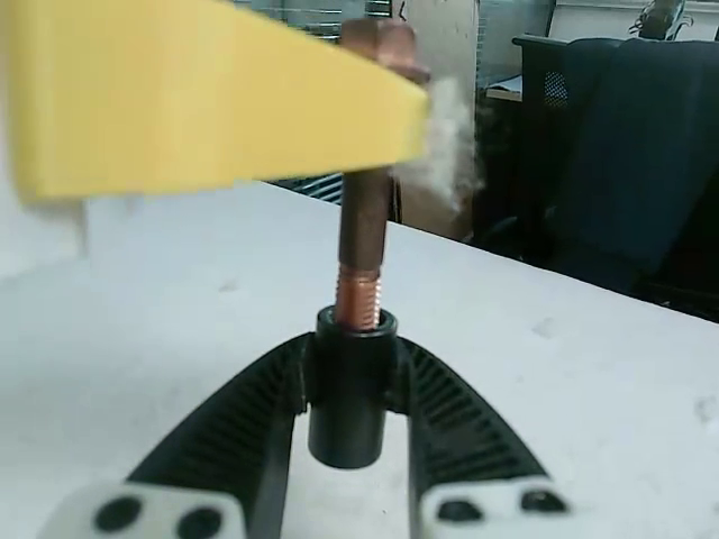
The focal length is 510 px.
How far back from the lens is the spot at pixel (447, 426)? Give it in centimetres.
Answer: 10.2 centimeters
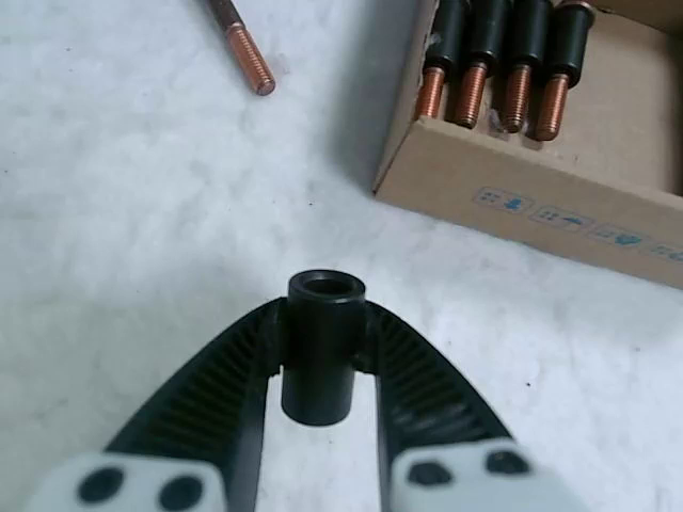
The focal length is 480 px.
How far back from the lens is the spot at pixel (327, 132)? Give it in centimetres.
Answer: 19.6 centimeters
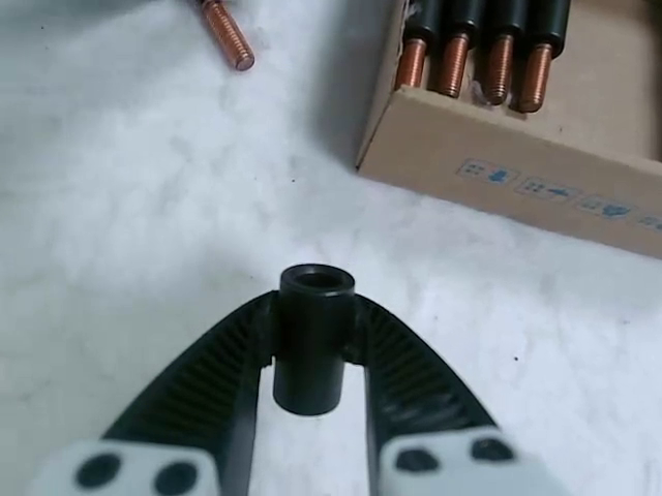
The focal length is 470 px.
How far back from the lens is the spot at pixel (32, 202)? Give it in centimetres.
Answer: 15.9 centimeters
